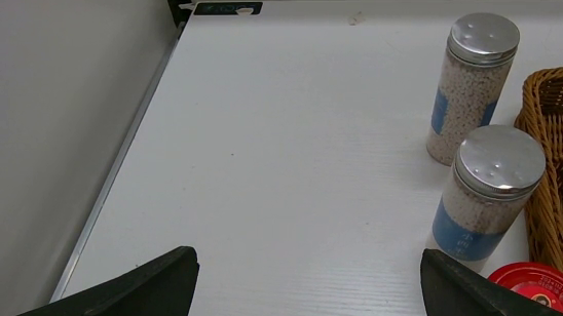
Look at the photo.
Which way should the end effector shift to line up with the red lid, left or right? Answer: Right
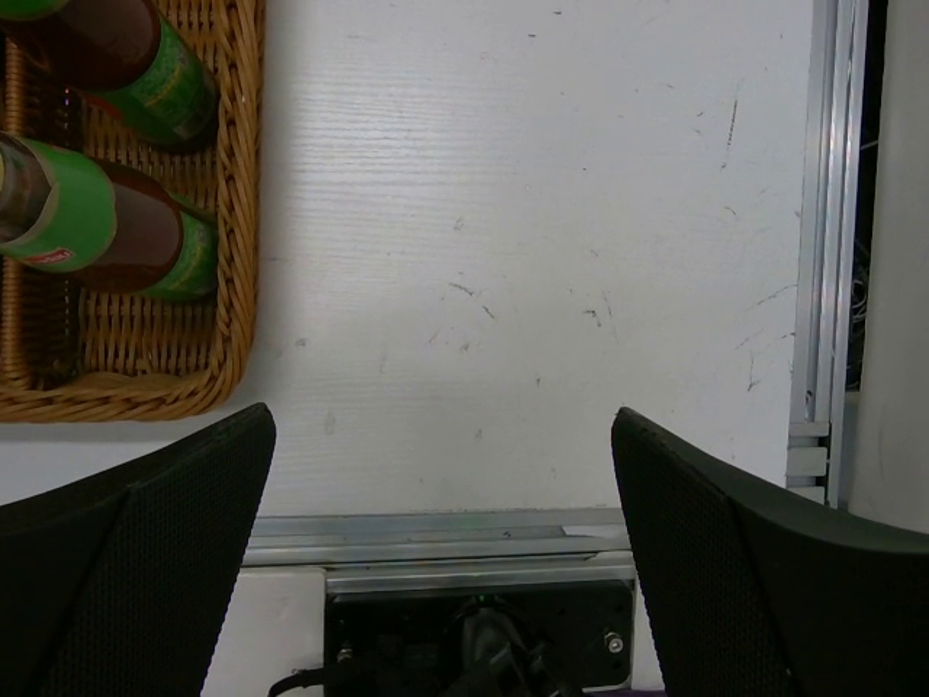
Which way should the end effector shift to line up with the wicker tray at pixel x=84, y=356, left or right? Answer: Left
